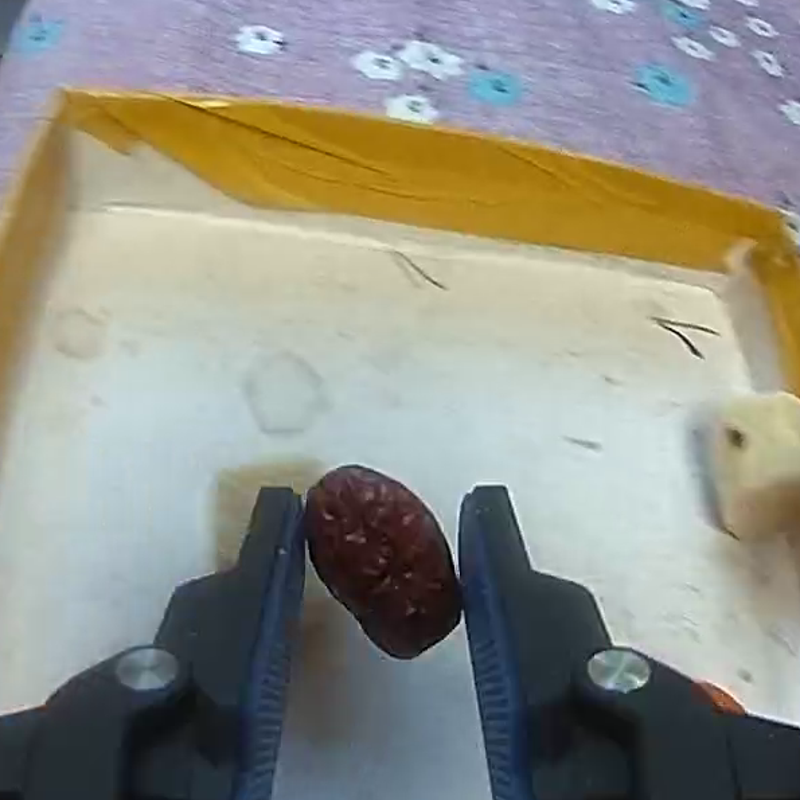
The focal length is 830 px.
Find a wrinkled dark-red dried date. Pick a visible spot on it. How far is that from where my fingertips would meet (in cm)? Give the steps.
Where the fingertips would meet: pixel (375, 513), depth ~ 13.1 cm
Wrinkled dark-red dried date: pixel (383, 560), depth ~ 11.3 cm
Ahead = object depth - fingertip depth = 11.3 - 13.1 = -1.8 cm
Right of the fingertips ~ 0.1 cm
Down from the fingertips ~ 0.2 cm
Straight-line distance = sqrt(ahead**2 + right**2 + down**2) = sqrt((-1.8)**2 + 0.1**2 + 0.2**2) = 1.8 cm
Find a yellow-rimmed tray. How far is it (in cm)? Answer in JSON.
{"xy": [390, 157], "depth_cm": 23.3}
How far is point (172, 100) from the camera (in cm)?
21.1
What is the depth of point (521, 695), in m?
0.078
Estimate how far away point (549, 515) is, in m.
0.210
